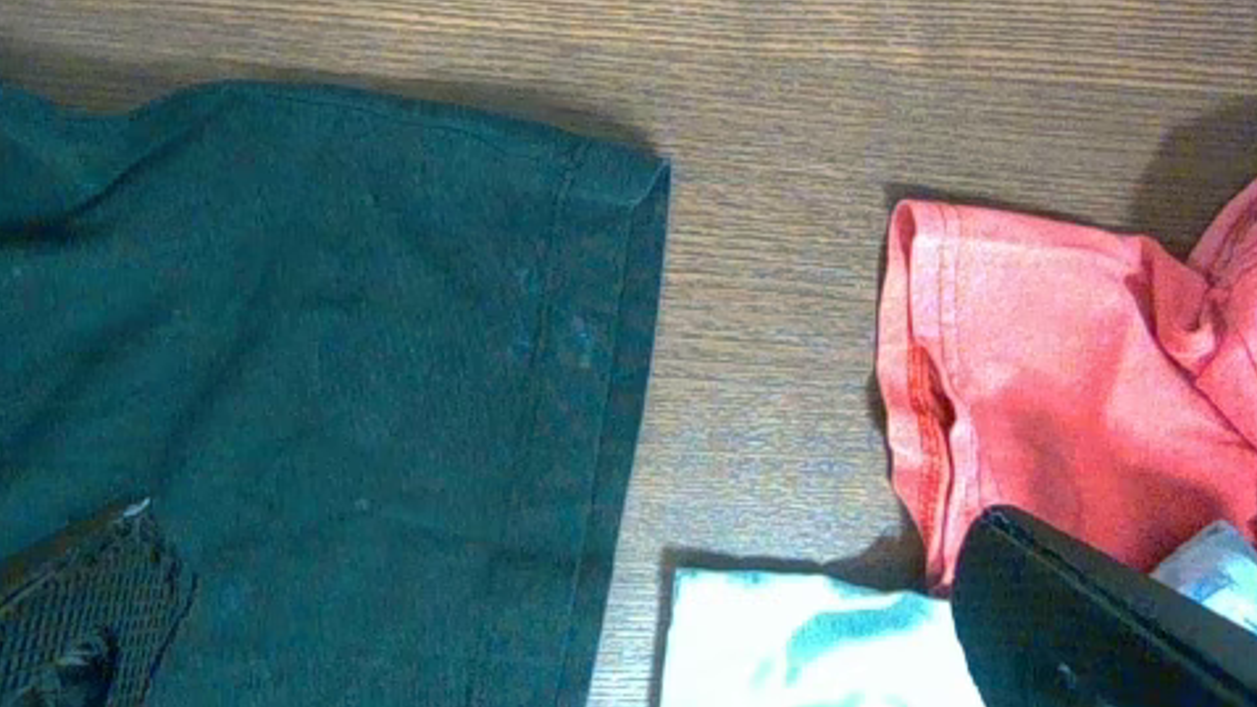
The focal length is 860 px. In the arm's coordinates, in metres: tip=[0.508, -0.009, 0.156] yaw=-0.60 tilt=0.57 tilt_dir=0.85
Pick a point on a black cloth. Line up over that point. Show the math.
Black cloth: at (264, 303)
Where the gripper would land: (520, 427)
Error right in the image ≈ -0.075 m
Error up in the image ≈ 0.035 m
Image right, in the arm's axes = (cos(yaw), sin(yaw)) = (cos(-0.60), sin(-0.60)) = (0.825, -0.565)
Image up, in the arm's axes = (-sin(yaw), cos(yaw)) = (0.565, 0.825)
Move = error right × image right + error up × image up = -0.075 × (0.825, -0.565) + 0.035 × (0.565, 0.825) = (-0.042, 0.071) m
New position = tip + move = (0.508, -0.009) + (-0.042, 0.071) = (0.466, 0.062) m
Length of the move = √((-0.042)² + 0.071²) = 0.082 m
Lined up before the move (within 0.02 m)? 0.082 ≥ 0.02, so no
